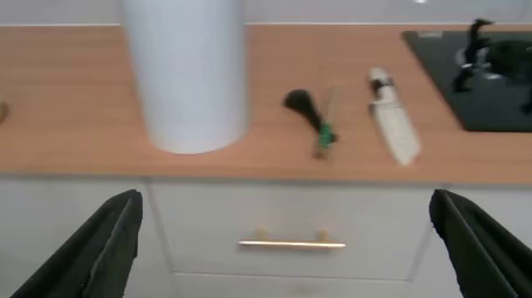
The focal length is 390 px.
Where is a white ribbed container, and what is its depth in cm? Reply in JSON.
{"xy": [184, 31], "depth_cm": 37.1}
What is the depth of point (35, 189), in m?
0.50
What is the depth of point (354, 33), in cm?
75.7
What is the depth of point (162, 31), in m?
0.37
